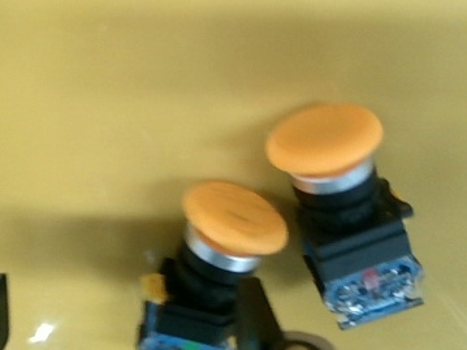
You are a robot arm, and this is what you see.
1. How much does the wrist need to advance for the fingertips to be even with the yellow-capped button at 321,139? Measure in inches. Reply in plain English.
About 0.4 in, forward only.
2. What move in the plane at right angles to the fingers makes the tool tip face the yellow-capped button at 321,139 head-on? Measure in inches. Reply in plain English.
Shift 2.6 in to the right and 2.0 in up.
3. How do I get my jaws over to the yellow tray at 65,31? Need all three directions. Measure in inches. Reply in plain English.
Go 0.9 in to the left, 3.4 in up and 1.1 in forward.
